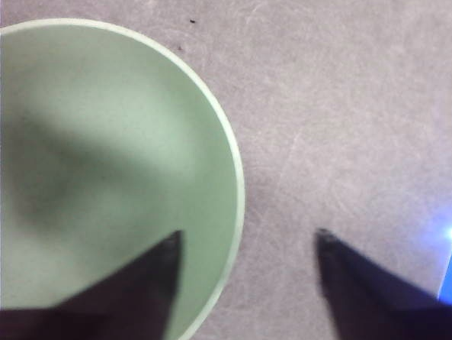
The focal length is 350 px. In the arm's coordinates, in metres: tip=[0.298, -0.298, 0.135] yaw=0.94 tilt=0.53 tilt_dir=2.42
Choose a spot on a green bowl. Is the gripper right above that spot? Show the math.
Green bowl: at (120, 157)
Where the gripper would land: (247, 239)
Gap right in the image ≈ -0.086 m
Gap up in the image ≈ 0.056 m
Image right, in the arm's axes = (cos(yaw), sin(yaw)) = (cos(0.94), sin(0.94)) = (0.590, 0.808)
Image up, in the arm's axes = (-sin(yaw), cos(yaw)) = (-0.808, 0.590)
Move = gap right × image right + gap up × image up = -0.086 × (0.590, 0.808) + 0.056 × (-0.808, 0.590) = (-0.096, -0.036) m
Goal = tip + move = (0.298, -0.298) + (-0.096, -0.036) = (0.202, -0.334) m
Length of the move = √((-0.096)² + (-0.036)²) = 0.103 m
Lined up (within 0.02 m)? 0.103 ≥ 0.02, so no
